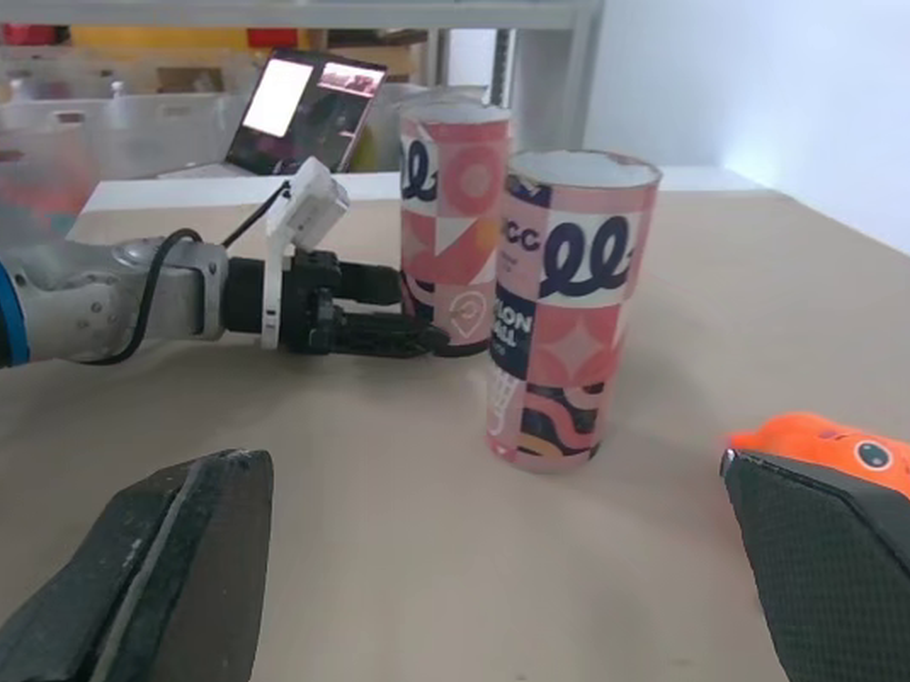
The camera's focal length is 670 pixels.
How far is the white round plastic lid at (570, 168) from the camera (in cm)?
29.9
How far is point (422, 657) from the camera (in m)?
0.256
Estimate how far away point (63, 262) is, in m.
0.369
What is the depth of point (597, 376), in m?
0.322
